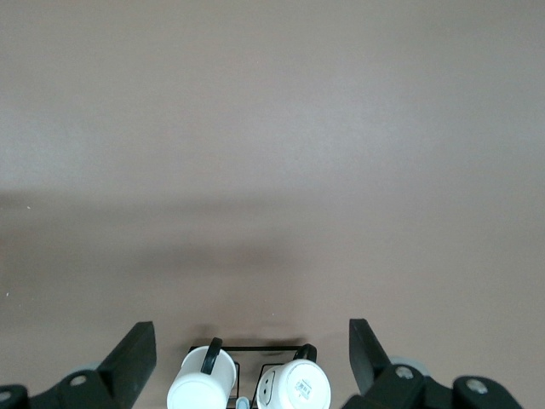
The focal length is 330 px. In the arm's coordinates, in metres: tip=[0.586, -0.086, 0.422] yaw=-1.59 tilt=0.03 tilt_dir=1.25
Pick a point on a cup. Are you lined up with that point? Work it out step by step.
Cup: at (203, 383)
Spot straight below the gripper: (272, 213)
Offset right in the image ≈ -0.099 m
Offset up in the image ≈ -0.226 m
Image right, in the arm's axes = (cos(yaw), sin(yaw)) = (cos(-1.59), sin(-1.59)) = (-0.019, -1.000)
Image up, in the arm's axes = (-sin(yaw), cos(yaw)) = (1.000, -0.019)
Move = offset right × image right + offset up × image up = -0.099 × (-0.019, -1.000) + (-0.226) × (1.000, -0.019) = (-0.224, 0.103) m
New position = tip + move = (0.586, -0.086) + (-0.224, 0.103) = (0.362, 0.017) m
Length of the move = √((-0.224)² + 0.103²) = 0.247 m
Lined up (within 0.02 m)? 0.247 ≥ 0.02, so no
